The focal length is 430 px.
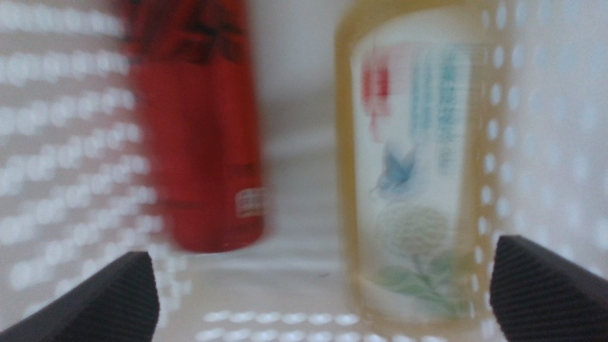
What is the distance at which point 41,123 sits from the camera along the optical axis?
20.4cm

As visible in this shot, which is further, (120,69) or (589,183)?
(589,183)

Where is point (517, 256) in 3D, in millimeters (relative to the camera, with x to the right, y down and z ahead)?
(50, 20, 103)

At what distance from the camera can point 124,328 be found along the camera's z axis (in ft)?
0.330

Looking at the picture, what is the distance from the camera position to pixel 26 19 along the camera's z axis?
19.7 cm

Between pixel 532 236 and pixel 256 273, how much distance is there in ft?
0.576

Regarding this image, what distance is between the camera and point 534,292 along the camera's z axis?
97mm

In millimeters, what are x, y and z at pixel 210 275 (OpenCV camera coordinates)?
(-64, 67, 280)

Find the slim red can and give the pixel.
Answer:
(195, 124)

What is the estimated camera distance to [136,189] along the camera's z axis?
244 mm

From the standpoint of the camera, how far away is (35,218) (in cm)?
20.3

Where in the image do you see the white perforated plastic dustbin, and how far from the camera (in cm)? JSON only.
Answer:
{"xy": [57, 153], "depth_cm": 21.2}

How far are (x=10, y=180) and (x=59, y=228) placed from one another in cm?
3.4

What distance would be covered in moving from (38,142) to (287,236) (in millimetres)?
140

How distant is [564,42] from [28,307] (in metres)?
0.308

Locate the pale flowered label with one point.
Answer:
(413, 161)

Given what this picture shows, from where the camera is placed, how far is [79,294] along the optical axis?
3.60 inches

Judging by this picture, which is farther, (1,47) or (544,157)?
(544,157)

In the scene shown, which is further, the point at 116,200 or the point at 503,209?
the point at 503,209

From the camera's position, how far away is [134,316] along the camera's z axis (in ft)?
0.344
